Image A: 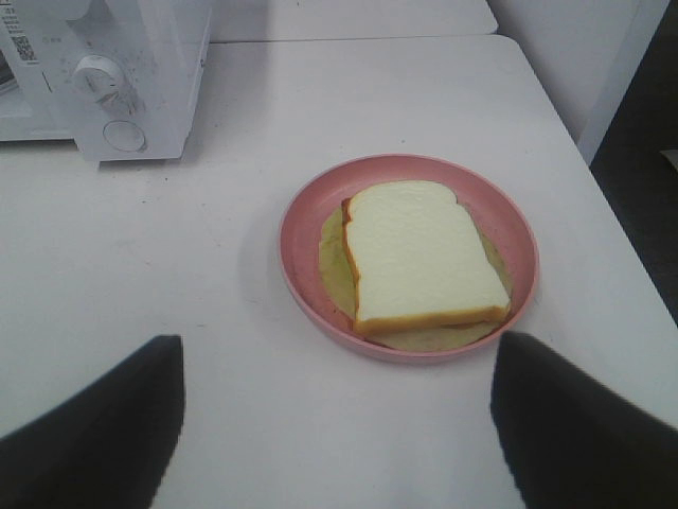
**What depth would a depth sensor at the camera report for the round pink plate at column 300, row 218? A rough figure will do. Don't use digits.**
four hundred fifty-six millimetres

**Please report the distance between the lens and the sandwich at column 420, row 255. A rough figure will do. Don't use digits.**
three hundred eighty-nine millimetres

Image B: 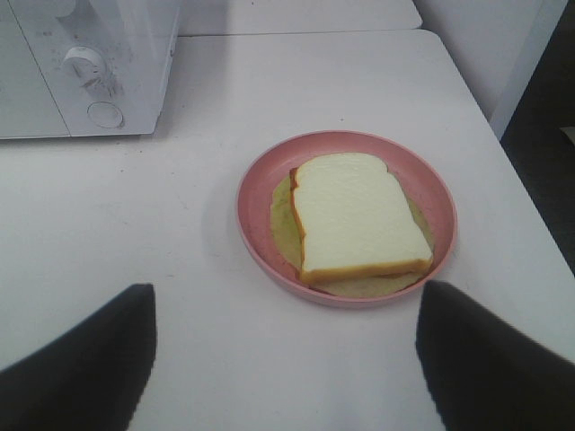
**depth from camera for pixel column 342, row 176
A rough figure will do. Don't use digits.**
four hundred twenty-two millimetres

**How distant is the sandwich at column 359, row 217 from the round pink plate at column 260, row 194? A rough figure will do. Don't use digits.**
one hundred twelve millimetres

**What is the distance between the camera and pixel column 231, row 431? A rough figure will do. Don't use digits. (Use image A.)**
three hundred forty-eight millimetres

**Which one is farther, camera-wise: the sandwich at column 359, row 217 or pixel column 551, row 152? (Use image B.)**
pixel column 551, row 152

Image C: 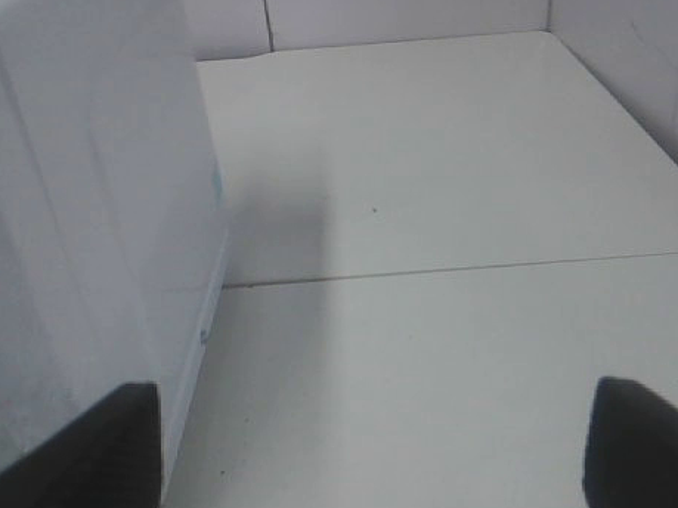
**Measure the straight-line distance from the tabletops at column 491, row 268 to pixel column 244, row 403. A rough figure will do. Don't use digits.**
two hundred ten millimetres

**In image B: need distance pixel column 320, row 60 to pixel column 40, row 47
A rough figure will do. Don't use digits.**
three hundred fifty-eight millimetres

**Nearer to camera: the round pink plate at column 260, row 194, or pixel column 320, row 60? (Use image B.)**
the round pink plate at column 260, row 194

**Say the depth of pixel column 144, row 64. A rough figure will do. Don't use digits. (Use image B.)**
four hundred seventy-two millimetres

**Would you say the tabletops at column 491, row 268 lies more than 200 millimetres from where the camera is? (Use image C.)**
yes

